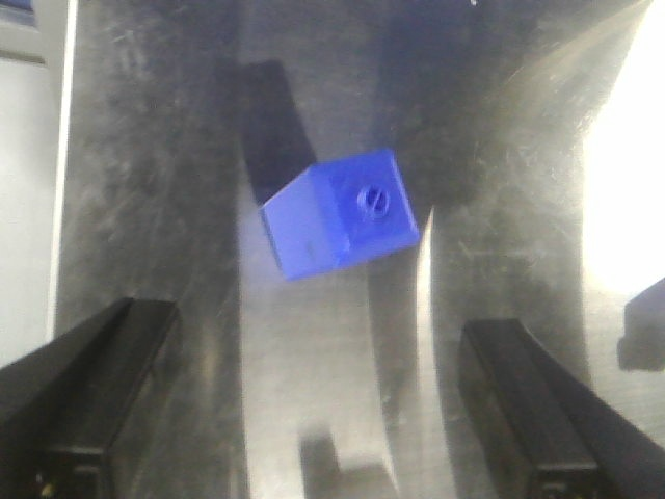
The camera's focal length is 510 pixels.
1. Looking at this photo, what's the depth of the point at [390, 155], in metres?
The point at [390, 155] appears at a camera distance of 0.227 m.
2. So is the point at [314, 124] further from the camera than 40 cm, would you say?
No
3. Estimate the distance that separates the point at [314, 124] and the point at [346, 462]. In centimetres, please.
Straight-line distance, the point at [314, 124] to the point at [346, 462]: 18.2 cm.
